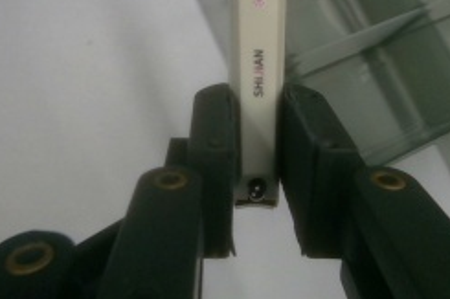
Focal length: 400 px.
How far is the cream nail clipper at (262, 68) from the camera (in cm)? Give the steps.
Real size ≈ 1.1 cm
Opposite edges: (234, 68), (283, 68)
Size in pixels = 283 - 234 = 49 px
Distance = focal length * real size / size in pixels = 400 * 1.1 / 49 = 9.0 cm
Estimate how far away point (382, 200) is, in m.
0.06
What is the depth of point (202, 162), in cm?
7.3
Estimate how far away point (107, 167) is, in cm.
17.1
